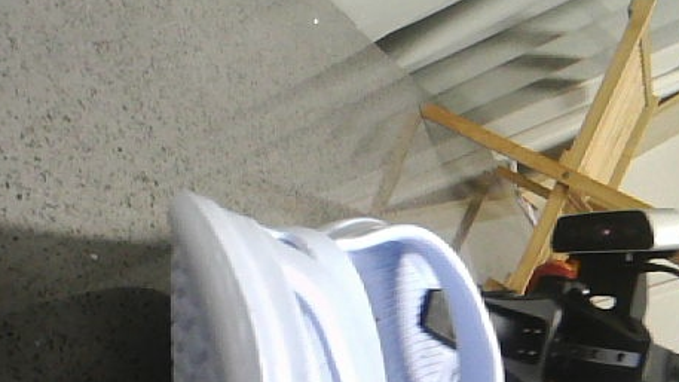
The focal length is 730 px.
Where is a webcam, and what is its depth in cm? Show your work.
Pixel: (621, 232)
Endpoints: (621, 252), (622, 209)
Apparent span = sqrt((622 - 621)^2 + (252 - 209)^2) = 43 px
True span: about 2.5 cm
Depth = focal length * true span / apparent span = 730 * 2.5 / 43 = 42.4 cm
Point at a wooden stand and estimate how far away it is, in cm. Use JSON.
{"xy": [589, 127], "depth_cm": 82.3}
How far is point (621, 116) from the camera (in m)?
0.923
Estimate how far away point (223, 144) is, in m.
0.412
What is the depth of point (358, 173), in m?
0.621
